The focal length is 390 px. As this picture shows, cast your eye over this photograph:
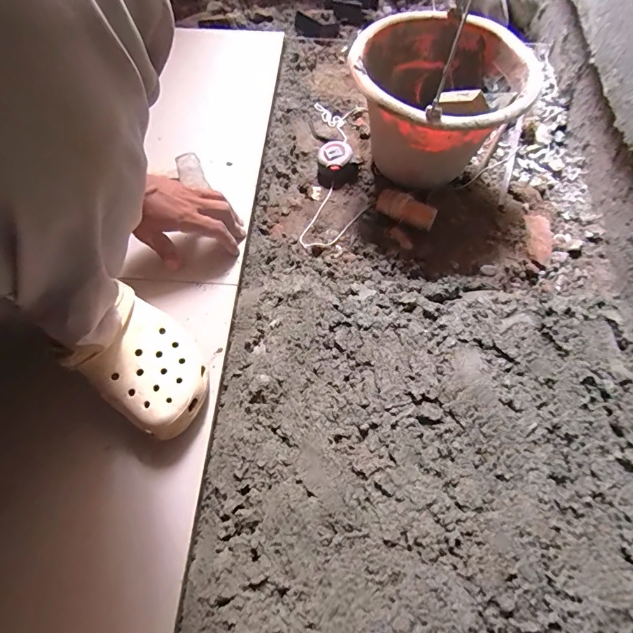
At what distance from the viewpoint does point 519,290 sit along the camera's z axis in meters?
0.564

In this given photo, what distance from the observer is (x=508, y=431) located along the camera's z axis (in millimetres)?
430

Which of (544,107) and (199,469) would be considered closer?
(199,469)

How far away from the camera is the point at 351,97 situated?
2.450ft

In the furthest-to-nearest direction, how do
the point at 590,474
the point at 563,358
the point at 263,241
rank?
1. the point at 263,241
2. the point at 563,358
3. the point at 590,474

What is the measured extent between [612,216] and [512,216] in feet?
0.431

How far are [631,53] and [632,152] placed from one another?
0.136 m

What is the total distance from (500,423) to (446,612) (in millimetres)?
190

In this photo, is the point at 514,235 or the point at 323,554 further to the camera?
the point at 514,235

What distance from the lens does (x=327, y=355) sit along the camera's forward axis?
0.485 m

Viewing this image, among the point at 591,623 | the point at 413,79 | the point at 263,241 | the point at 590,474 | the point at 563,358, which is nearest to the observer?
the point at 591,623

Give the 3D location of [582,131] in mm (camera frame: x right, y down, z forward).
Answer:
(435, -303, 642)

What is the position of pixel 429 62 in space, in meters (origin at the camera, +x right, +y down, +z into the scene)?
(0.171, -0.385, 0.594)

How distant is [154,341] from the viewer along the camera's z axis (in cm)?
43.8

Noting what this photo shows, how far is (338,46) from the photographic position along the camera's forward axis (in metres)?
0.811

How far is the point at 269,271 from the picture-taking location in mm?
550

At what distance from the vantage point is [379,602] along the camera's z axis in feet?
1.212

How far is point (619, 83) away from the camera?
55.1 cm

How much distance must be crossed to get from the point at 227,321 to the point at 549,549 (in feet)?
1.374

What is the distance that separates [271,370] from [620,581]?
39.7 cm

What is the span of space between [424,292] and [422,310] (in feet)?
0.103

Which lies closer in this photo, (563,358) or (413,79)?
(563,358)

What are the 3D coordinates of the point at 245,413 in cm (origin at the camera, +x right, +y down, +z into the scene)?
(-8.1, 11.0, 44.6)
